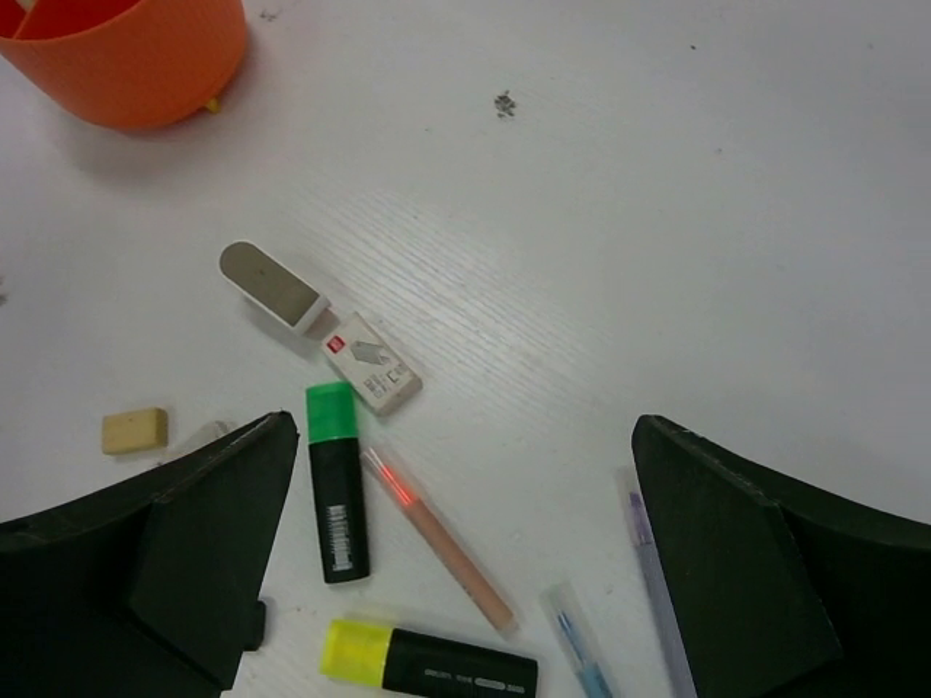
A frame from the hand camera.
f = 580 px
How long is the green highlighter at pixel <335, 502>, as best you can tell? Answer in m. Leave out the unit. 0.103
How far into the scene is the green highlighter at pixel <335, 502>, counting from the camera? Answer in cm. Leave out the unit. 29.9
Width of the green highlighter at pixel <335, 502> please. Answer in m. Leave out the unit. 0.025
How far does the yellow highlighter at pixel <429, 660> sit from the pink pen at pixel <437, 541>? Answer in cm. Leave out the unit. 5.5
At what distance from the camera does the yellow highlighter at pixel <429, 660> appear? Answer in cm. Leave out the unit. 27.2
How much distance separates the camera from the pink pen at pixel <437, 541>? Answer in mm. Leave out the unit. 296
